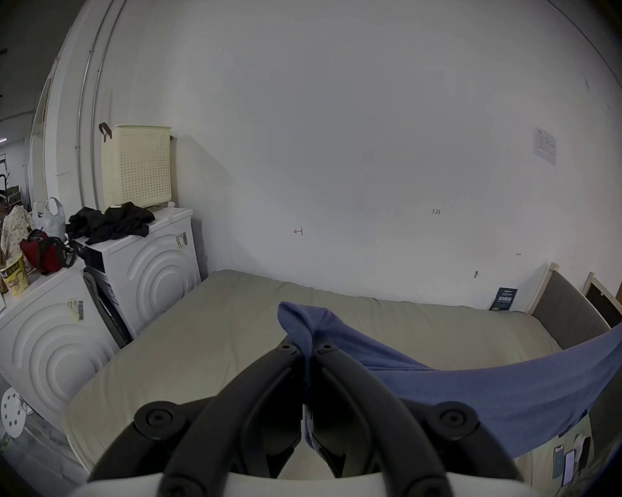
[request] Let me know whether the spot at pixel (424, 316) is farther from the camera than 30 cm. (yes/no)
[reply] yes
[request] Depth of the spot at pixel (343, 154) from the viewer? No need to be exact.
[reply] roughly 85 cm
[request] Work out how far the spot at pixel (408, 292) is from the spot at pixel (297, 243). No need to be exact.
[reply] roughly 64 cm
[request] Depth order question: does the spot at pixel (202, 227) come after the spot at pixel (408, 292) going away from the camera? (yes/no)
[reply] yes
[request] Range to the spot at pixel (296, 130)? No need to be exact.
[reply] roughly 85 cm
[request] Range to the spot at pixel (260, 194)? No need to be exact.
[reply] roughly 101 cm
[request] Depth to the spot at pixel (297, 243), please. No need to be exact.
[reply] roughly 106 cm
